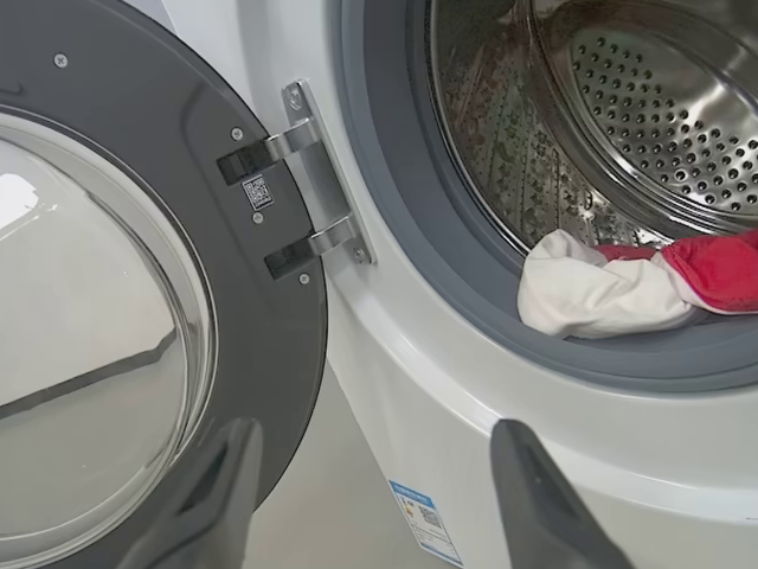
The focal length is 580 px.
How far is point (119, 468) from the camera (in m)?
0.414
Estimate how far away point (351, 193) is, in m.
0.412
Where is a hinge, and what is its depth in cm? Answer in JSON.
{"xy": [296, 145], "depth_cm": 39.9}
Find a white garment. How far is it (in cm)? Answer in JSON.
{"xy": [591, 296], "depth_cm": 35.4}
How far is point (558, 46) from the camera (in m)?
0.560
